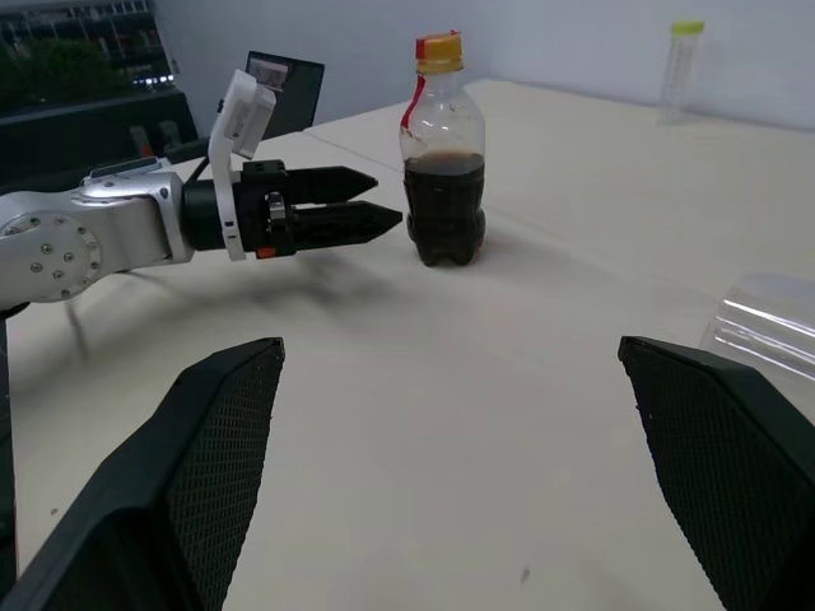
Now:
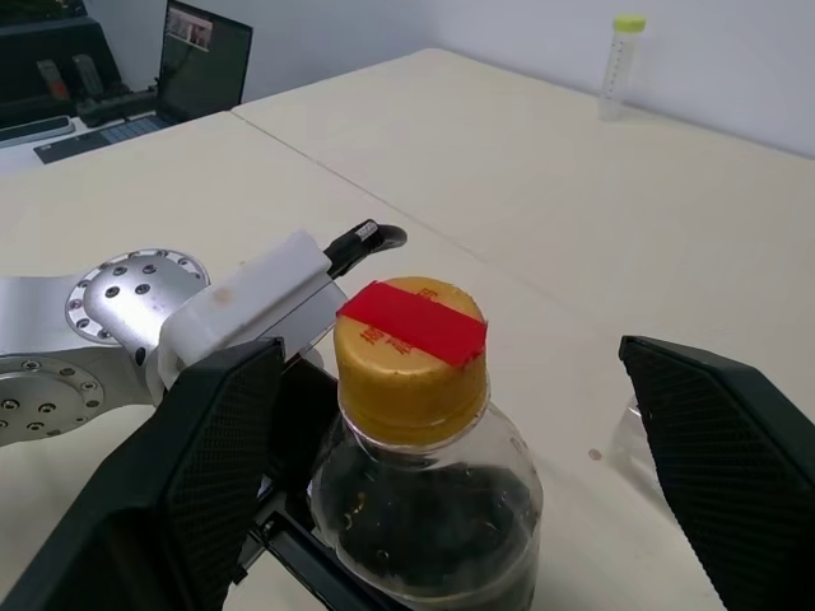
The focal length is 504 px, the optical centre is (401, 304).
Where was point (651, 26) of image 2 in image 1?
[711, 29]
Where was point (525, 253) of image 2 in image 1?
[572, 249]
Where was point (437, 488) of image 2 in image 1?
moved
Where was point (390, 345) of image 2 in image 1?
moved
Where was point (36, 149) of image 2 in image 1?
hidden
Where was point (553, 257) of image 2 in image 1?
[605, 252]
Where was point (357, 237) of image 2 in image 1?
moved
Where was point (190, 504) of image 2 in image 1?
on the gripper
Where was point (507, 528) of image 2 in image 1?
moved
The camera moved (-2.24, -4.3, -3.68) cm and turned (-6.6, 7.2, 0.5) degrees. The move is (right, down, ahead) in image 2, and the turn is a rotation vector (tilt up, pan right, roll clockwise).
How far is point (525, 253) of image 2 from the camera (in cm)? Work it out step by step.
Match in image 1: (572, 249)
Lens distortion: small
Without the rotation = (572, 249) rotated by (6.6, -7.2, -0.5) degrees = (506, 191)
Parallax in y = 191 - 253 = -62 px
Pixels from centre = 191 - 304 = -113 px
Depth = (focal length * move down - pixels from centre * move ahead) / parallax = (504 * (-4.3) - (-113) * (-3.68)) / (-62) = (-2167.2 - 415.84) / (-62) = -2583.04 / (-62) = 41.7 cm
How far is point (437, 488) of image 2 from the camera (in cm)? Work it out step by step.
Match in image 1: it moved, so can't triangulate
Depth ~ 10.8 cm
